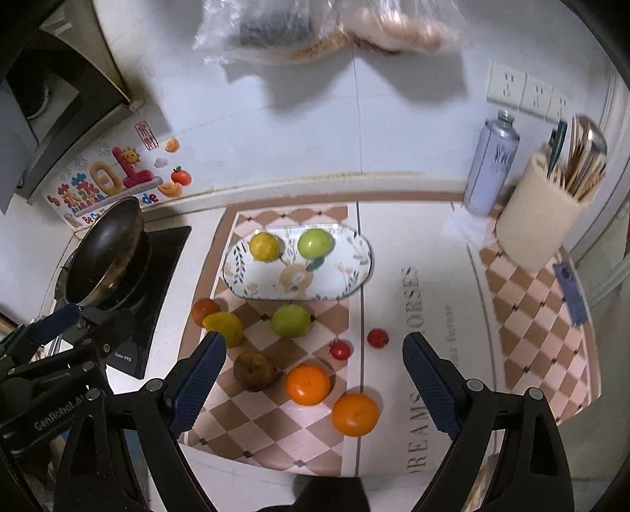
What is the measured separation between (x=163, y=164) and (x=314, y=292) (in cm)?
49.0

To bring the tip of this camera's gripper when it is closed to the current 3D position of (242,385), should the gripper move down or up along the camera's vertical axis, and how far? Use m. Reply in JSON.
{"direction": "down", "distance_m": 0.133}

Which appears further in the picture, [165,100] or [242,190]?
[242,190]

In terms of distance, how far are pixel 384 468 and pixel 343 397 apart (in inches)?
5.37

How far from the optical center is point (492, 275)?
377mm

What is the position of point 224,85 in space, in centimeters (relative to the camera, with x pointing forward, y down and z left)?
(33.5, -33.7, 16.6)

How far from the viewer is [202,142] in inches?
17.58

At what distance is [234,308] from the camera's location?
43.1cm

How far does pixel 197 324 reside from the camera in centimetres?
38.7

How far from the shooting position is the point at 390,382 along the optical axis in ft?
1.052

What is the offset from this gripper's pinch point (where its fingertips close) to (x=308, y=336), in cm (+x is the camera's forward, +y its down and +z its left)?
(25.3, 7.5, 1.0)

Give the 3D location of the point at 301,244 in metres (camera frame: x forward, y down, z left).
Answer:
(0.423, -0.040, 0.021)

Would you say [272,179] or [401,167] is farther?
[272,179]

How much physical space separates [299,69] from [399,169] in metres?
0.303

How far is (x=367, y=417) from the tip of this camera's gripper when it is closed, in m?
0.213

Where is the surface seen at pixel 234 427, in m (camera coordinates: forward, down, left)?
(0.312, 0.255, 0.126)

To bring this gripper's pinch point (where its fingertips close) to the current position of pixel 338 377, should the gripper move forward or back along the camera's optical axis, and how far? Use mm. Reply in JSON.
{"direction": "forward", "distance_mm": 210}

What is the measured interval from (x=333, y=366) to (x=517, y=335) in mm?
335

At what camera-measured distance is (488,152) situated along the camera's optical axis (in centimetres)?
33.2

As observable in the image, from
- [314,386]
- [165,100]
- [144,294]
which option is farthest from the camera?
[144,294]

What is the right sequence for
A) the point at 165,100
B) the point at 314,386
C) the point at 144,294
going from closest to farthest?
the point at 314,386 → the point at 165,100 → the point at 144,294

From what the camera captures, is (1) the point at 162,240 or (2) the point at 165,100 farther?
(1) the point at 162,240

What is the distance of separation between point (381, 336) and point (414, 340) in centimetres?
26.1

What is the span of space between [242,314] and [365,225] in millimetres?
298

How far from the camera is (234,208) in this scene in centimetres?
58.3

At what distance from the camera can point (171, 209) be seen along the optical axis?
1.993 feet

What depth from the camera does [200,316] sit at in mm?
379
